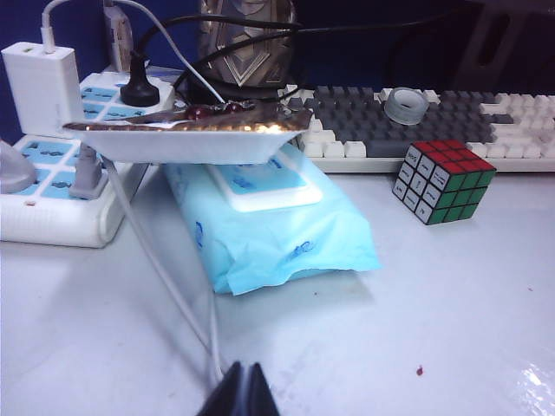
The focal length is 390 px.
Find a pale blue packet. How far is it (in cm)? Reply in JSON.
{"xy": [270, 217], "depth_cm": 25.9}
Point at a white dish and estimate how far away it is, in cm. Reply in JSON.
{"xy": [186, 133], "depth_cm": 20.5}
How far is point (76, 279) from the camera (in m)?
0.260
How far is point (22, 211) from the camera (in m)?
0.267
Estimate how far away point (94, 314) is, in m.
0.242
